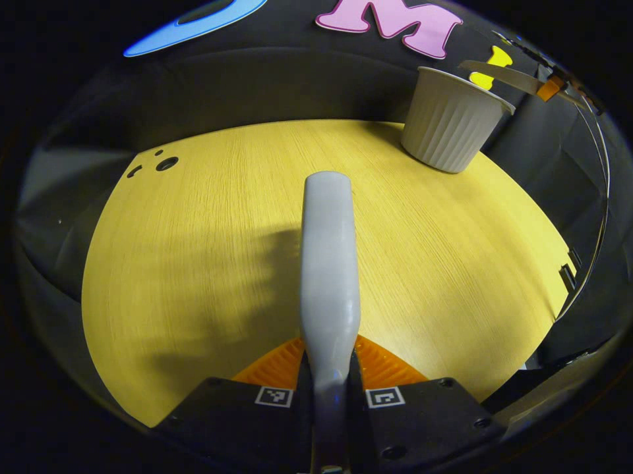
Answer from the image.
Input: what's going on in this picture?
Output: a fisheye gripper camera looks over a yellowish wooden surface with a pale ribbed container near the back and a long light grey object right in front of the gripper.
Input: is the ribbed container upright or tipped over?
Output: it's standing upright.
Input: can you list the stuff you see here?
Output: there's a wood-grain table, a ribbed whitish container, a long grey object, black and orange gripper parts with printed markers, dark fabric and some colourful letters.
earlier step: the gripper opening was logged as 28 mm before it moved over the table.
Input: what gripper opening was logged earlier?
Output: it was logged as 28 mm.
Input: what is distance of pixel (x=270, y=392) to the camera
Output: Looks like 7.0 centimetres.
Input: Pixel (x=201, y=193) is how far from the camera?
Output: I'd say 29.9 centimetres.
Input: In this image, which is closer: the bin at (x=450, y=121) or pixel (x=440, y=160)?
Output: The bin at (x=450, y=121) is closest.
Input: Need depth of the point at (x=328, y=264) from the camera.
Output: Close to 12.0 centimetres.
